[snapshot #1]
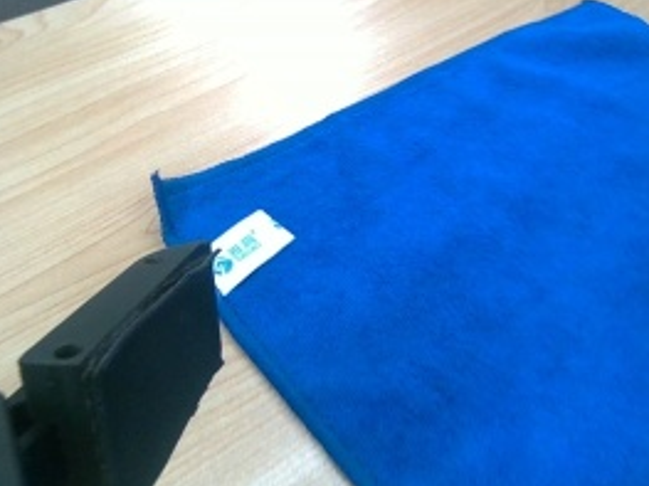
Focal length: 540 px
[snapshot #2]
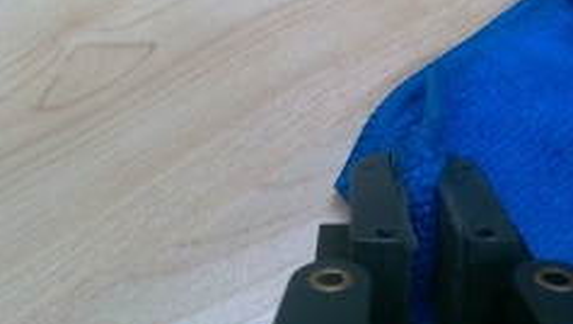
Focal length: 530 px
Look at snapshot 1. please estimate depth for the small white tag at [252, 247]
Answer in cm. About 21.5 cm
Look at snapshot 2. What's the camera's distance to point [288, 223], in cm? About 11.8 cm
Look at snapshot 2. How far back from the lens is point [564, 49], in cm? About 12.0 cm
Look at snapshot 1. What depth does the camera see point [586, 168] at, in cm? About 23.1 cm
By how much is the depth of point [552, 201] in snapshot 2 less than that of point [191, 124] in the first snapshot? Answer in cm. 16.5 cm
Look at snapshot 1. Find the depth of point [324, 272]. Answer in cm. About 20.6 cm
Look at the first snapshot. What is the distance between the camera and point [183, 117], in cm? About 26.5 cm
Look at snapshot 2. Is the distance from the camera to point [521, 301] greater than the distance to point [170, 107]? No
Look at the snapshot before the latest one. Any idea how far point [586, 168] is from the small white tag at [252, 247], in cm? About 15.1 cm
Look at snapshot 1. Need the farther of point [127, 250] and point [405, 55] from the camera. Point [405, 55]
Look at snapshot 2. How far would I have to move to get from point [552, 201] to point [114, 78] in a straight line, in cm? About 10.7 cm
